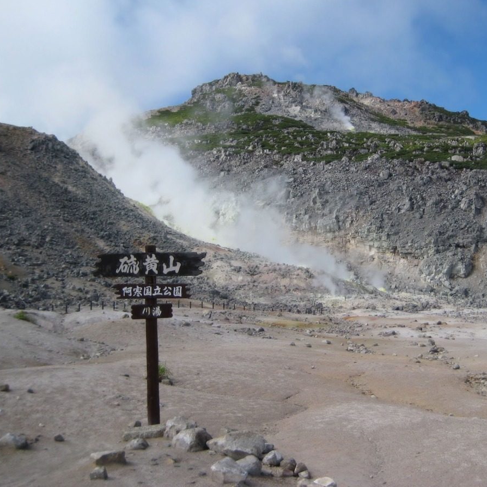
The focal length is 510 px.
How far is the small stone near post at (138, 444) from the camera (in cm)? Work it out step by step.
Endpoints: (125, 446), (149, 445)
Real size ≈ 39.0 cm
Size in the image = √((149 − 125)² + (446 − 445)²) = 24 px
Distance = focal length × real size ÷ size in the image = 510 × 39.0 ÷ 24 = 828.8 cm
